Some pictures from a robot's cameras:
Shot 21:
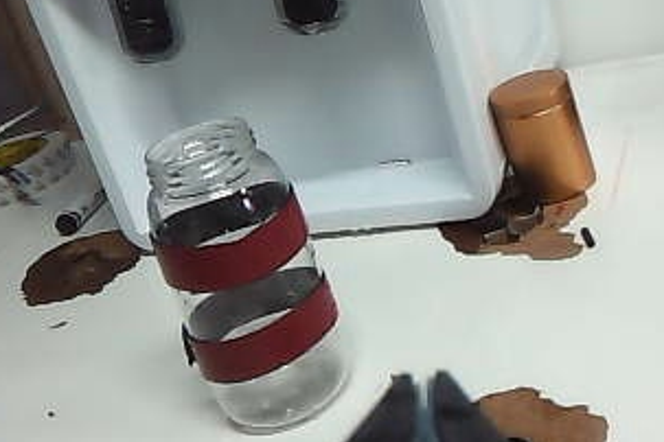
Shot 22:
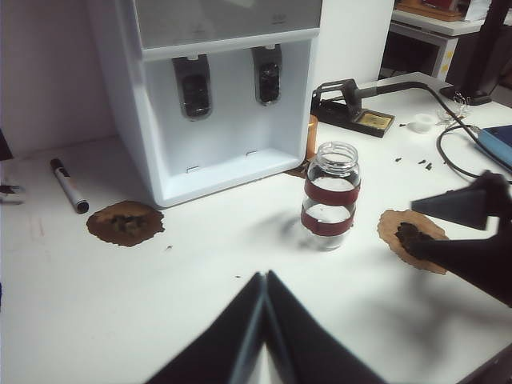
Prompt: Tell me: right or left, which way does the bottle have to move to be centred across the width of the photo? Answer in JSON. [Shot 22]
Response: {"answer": "left"}

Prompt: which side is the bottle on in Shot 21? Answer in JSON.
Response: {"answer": "left"}

